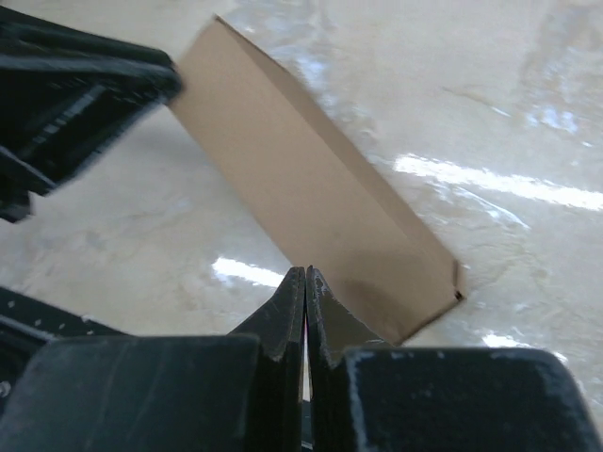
The distance between the camera and point 521,151 comes out to 0.232 metres.
The picture puts point 326,218 at a depth of 0.178 metres.
Point 47,386 is at a depth of 0.031 metres.
Looking at point 416,53 and point 375,218, the one further back is point 416,53.
From where the picture was taken, point 44,72 is about 0.148 metres away.
Along the camera's viewing axis, point 253,333 is 0.082 metres out.
The distance of point 375,218 from point 47,386 is about 0.150 metres.
